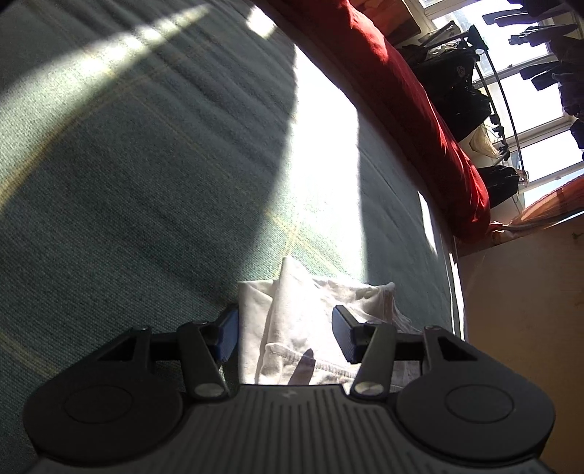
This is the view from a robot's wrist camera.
(1) Quick one: depth of the spot at pixel (292, 302)?
Solution: approx. 6.5 inches
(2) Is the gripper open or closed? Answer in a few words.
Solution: It is partly open.
(3) How much farther from the camera is pixel (372, 184) than pixel (162, 81)?
Solution: approx. 9.3 inches
(4) What is the depth value of pixel (337, 192)?
Solution: approx. 11.4 inches
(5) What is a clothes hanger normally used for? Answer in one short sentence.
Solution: It is used for hanging up clothes.
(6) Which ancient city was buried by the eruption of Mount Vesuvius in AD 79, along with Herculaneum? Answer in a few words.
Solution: Pompeii
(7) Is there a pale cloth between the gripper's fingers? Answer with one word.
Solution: Yes
